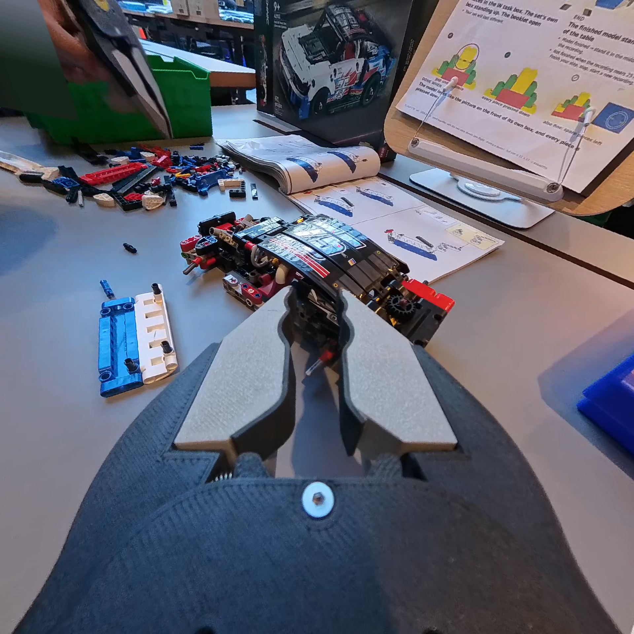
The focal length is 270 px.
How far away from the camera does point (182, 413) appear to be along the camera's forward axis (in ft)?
0.229

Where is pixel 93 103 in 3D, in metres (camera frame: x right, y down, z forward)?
(-0.362, -0.347, 0.432)

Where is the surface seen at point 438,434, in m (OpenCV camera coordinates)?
(0.030, 0.029, 0.066)

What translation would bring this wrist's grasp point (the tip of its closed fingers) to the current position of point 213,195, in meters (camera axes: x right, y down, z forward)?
(-0.149, -0.162, 0.233)

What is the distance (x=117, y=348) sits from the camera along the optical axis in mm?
200

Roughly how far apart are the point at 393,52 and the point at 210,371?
598 millimetres

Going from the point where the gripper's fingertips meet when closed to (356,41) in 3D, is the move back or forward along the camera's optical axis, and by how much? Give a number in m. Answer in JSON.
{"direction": "forward", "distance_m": 0.327}

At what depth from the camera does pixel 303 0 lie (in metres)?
0.523

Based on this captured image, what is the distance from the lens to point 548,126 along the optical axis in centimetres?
33.1

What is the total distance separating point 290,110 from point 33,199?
583 mm

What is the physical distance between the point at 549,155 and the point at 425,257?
0.204 meters

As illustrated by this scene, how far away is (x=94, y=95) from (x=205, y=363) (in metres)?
0.596

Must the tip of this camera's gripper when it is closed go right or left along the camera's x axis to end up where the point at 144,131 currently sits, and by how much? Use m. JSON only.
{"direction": "left", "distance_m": 0.320}

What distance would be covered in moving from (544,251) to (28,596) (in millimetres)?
549

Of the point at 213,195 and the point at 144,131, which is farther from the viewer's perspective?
the point at 144,131

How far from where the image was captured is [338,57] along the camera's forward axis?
0.517m

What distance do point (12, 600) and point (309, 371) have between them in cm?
16.6

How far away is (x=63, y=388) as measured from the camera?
0.581ft

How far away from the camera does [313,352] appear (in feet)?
0.711

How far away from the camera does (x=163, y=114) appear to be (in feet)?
1.269

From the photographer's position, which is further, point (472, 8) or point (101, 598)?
point (472, 8)

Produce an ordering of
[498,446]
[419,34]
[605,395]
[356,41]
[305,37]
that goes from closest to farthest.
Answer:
[498,446], [605,395], [419,34], [356,41], [305,37]

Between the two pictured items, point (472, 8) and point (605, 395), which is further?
point (472, 8)

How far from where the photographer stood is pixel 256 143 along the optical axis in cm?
52.5

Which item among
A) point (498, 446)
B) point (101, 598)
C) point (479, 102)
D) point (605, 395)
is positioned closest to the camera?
point (101, 598)

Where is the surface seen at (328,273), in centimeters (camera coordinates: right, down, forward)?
(0.8, -3.0, 18.1)

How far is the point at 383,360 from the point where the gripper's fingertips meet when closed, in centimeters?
7.4
